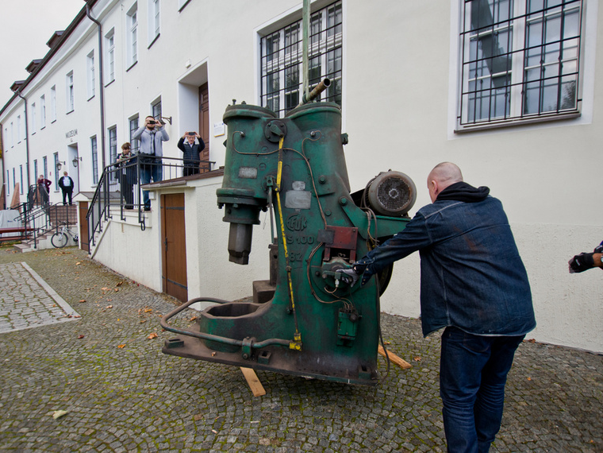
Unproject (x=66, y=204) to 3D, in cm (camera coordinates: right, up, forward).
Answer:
(-1028, 95, 1474)

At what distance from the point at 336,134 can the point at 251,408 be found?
7.46ft

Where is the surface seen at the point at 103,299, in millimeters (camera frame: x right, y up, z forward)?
(-3529, -1292, 6039)

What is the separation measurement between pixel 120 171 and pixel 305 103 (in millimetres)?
6701

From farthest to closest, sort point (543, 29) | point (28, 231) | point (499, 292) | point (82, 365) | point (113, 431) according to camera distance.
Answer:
1. point (28, 231)
2. point (543, 29)
3. point (82, 365)
4. point (113, 431)
5. point (499, 292)

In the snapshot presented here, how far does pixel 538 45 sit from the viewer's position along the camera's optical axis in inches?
157

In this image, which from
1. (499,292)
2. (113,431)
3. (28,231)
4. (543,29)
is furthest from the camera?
(28,231)

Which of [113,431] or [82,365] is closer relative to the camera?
[113,431]

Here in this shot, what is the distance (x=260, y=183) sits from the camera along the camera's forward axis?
2.71m

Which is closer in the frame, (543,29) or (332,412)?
(332,412)

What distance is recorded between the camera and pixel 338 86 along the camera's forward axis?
6010 millimetres

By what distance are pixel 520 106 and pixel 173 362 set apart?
16.2 feet

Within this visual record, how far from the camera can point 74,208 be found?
14799 millimetres

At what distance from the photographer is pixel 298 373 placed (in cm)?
269

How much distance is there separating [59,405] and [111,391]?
39 cm

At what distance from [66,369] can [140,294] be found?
3.00 meters

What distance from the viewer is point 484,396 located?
7.05ft

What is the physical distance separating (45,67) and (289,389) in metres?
23.8

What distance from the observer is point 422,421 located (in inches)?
103

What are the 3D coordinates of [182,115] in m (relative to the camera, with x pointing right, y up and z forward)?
(-3.29, 3.06, 9.47)

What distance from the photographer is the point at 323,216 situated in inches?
106

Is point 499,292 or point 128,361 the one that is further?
point 128,361

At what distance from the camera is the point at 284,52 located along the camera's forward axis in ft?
22.5
